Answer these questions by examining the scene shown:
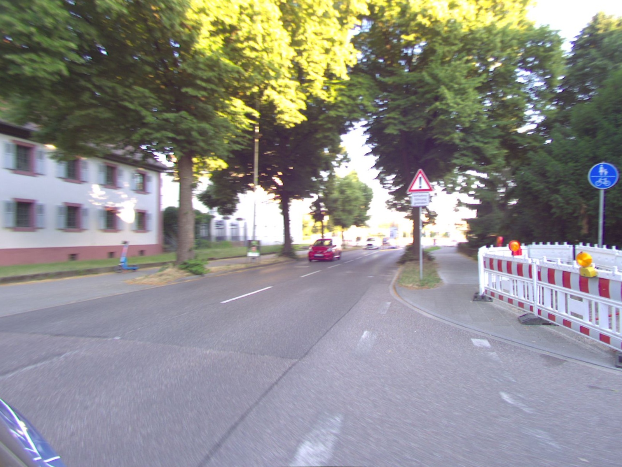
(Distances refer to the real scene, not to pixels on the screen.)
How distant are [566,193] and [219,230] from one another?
44009 millimetres

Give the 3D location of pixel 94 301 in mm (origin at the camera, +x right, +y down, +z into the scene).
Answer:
(-5293, 1606, 9757)

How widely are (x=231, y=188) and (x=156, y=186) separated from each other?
11177mm

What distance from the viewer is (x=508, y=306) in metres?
7.67

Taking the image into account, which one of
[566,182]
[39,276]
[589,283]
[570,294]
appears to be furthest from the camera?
[39,276]

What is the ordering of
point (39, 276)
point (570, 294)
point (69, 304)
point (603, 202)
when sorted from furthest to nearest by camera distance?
1. point (39, 276)
2. point (603, 202)
3. point (69, 304)
4. point (570, 294)

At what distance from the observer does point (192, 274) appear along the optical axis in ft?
45.9

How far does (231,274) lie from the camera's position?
53.5 ft

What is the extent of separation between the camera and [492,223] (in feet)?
139

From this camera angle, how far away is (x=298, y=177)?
26.0 metres

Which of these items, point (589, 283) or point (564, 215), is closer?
point (589, 283)

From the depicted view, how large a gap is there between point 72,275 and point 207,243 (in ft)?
85.6

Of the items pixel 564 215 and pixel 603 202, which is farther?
pixel 564 215

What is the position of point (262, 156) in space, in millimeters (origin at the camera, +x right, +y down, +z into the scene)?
(-2951, -4603, 23892)

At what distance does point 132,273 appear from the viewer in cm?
1612

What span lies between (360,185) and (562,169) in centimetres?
4303

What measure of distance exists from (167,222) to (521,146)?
91.4 feet

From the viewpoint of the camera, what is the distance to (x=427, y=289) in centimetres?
1111

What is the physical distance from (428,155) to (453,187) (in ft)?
46.1

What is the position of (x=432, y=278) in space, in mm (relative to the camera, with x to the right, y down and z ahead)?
(4444, 1583, 13990)

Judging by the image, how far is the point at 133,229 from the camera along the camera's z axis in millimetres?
29940

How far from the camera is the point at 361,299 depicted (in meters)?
10.0

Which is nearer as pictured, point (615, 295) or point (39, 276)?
point (615, 295)
